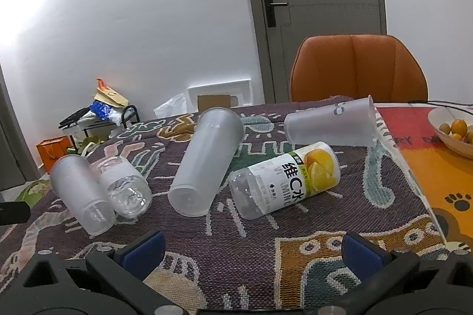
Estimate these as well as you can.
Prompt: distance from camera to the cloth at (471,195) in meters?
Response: Approximately 0.306m.

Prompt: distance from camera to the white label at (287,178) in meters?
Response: Approximately 0.313m.

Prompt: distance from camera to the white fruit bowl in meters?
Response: Approximately 0.467m.

